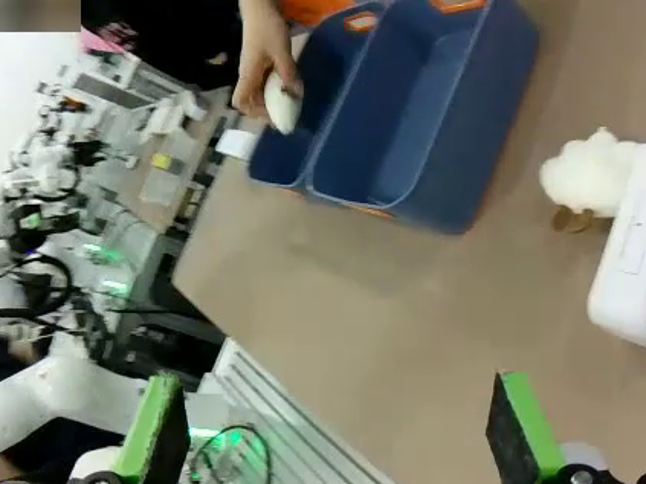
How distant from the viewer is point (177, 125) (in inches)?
90.03

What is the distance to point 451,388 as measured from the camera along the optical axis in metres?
0.485

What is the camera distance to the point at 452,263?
21.37 inches

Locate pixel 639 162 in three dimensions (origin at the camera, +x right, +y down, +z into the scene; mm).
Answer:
(214, -53, 329)

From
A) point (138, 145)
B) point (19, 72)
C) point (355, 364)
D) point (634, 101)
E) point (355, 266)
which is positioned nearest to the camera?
point (634, 101)

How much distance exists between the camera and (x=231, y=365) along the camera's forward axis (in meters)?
1.122

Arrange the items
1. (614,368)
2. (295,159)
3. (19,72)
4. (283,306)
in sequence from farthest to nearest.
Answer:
1. (19,72)
2. (295,159)
3. (283,306)
4. (614,368)

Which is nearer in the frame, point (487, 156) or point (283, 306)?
point (487, 156)

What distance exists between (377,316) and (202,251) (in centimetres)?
59.5

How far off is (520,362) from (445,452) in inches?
4.19

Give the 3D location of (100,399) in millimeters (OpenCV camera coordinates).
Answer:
(-388, 274, 879)

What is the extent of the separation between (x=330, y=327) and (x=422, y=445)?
216 mm

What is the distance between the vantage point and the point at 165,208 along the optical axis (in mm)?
2082

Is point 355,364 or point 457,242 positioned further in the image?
point 355,364

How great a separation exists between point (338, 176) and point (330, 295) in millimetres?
149

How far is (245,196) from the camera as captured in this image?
1029 mm

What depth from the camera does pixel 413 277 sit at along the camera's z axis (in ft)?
1.913

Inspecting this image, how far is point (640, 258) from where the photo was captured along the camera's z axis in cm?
30.7

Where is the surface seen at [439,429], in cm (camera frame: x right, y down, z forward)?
(10.6, 17.2, 47.6)

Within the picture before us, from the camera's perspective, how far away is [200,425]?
999 millimetres

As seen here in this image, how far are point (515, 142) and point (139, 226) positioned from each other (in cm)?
195.7

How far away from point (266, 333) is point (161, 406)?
666 millimetres

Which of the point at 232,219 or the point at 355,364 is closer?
the point at 355,364
